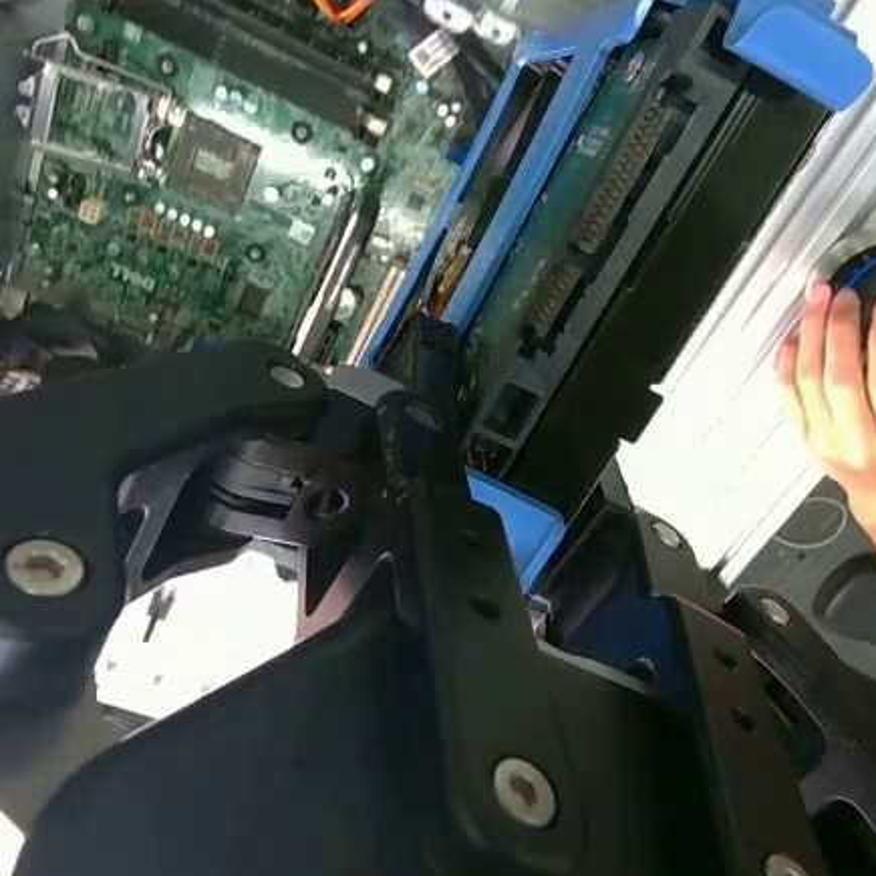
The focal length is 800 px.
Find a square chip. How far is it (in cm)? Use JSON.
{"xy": [212, 166], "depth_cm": 43.5}
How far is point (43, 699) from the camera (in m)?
0.07
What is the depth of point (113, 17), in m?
0.40
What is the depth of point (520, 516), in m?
0.12
